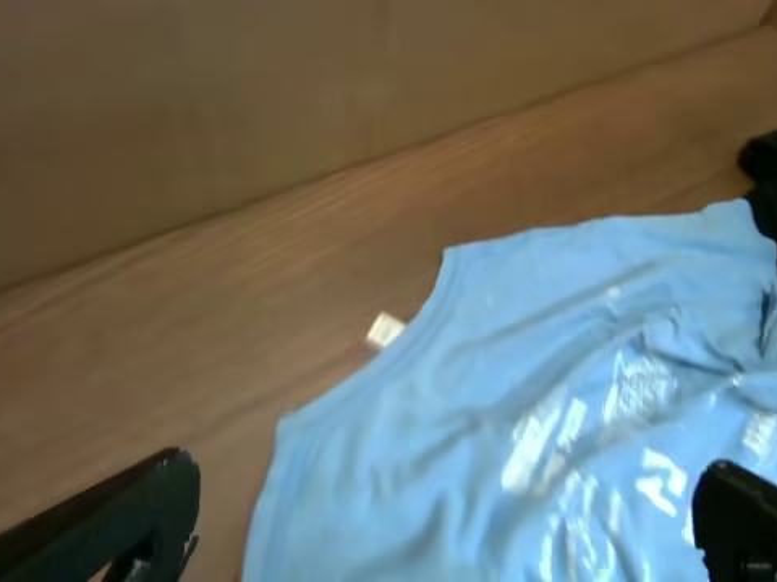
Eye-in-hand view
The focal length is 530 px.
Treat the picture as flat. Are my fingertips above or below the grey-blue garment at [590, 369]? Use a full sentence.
In the picture, the fingertips are below the grey-blue garment at [590, 369].

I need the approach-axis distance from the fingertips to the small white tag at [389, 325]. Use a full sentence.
Measured along the approach axis, the fingertips are short of the small white tag at [389, 325] by 12 inches.

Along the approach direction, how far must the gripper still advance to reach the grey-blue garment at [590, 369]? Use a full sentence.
The axial distance from the jaws to the grey-blue garment at [590, 369] is 12 inches.

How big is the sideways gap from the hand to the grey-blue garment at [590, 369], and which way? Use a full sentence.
The side-to-side move that centers the gripper on the grey-blue garment at [590, 369] is 5 inches right.

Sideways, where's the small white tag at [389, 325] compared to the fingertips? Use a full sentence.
The side offset from the fingertips to the small white tag at [389, 325] works out to 2 inches left.

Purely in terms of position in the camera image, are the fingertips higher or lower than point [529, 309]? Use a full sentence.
The fingertips are lower in the camera image.

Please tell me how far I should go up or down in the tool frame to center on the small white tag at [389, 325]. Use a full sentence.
For the arm to point straight at the small white tag at [389, 325], its up/down shift in the gripper's frame is 6 inches down.

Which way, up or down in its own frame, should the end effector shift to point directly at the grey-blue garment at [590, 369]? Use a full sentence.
For pointing at the grey-blue garment at [590, 369], the required vertical shift in the gripper's frame is down.

